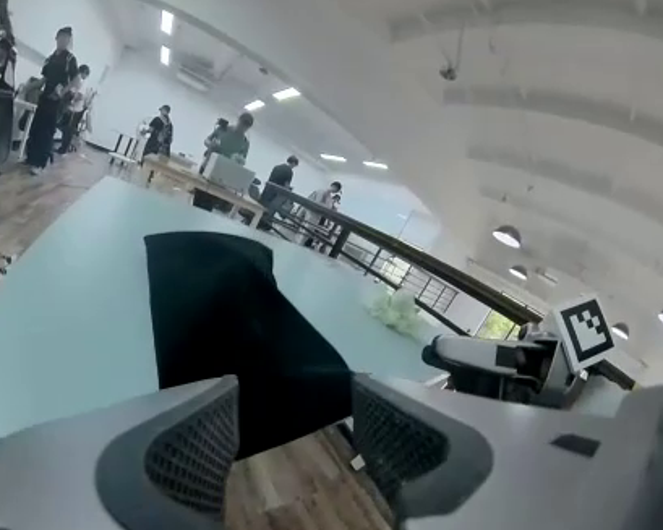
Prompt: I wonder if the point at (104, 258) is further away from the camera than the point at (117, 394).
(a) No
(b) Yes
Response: b

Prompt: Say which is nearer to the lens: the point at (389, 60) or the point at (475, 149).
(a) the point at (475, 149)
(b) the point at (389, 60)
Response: b

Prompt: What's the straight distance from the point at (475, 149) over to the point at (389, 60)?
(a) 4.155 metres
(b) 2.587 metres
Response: b

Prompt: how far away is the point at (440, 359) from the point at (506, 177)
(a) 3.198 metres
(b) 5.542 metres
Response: b

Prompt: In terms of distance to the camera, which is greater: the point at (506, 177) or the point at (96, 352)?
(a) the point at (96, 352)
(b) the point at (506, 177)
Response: b

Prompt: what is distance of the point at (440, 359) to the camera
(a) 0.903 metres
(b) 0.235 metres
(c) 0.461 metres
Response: b

